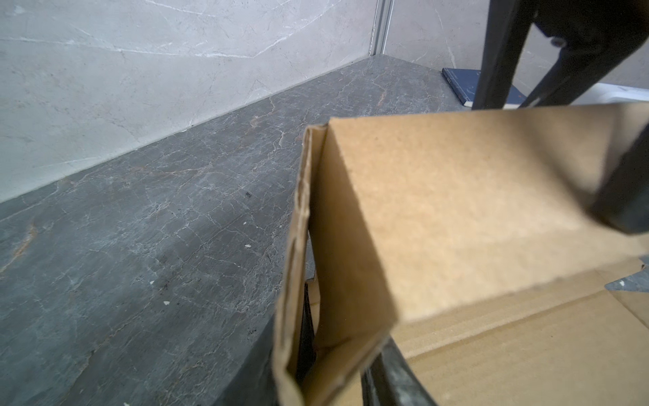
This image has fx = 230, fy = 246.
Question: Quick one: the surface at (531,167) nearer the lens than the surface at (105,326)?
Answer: yes

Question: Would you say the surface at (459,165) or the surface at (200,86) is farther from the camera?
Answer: I think the surface at (200,86).

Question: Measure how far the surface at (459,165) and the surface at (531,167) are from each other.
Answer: It comes to 21 millimetres.

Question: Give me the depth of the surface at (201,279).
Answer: I'd say 195 millimetres.

